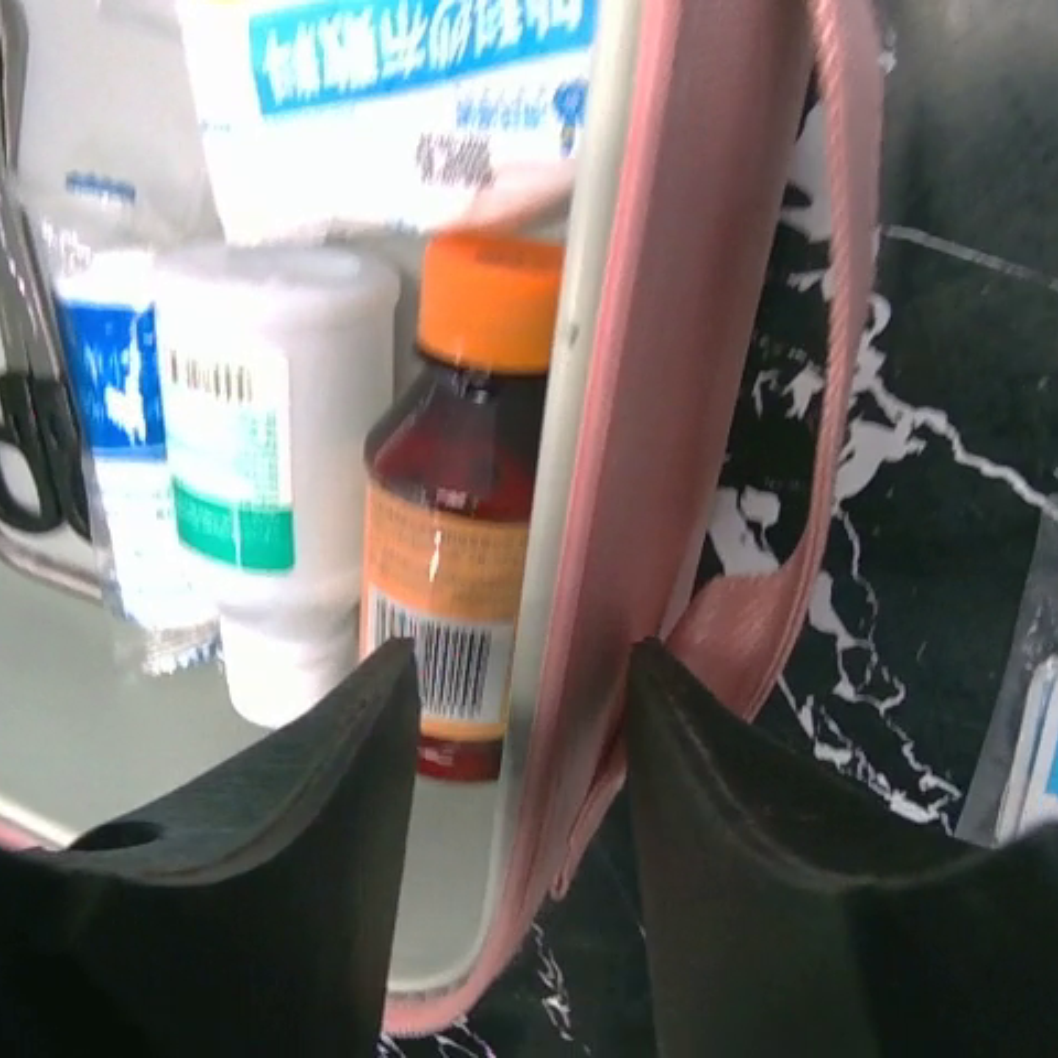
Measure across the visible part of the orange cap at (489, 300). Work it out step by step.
True size ~ 2.2 cm
Endpoints: (482, 369), (496, 235)
Apparent size = sqrt((496 - 482)**2 + (369 - 235)**2) = 135 px
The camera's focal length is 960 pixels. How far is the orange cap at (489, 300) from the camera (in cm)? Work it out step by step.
Depth = focal length * true size / apparent size = 960 * 2.2 / 135 = 15.6 cm
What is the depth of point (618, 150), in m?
0.09
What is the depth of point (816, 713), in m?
0.21
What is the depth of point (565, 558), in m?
0.12
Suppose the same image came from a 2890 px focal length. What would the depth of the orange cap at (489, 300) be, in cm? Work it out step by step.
Depth = focal length * true size / apparent size = 2890 * 2.2 / 135 = 47.1 cm
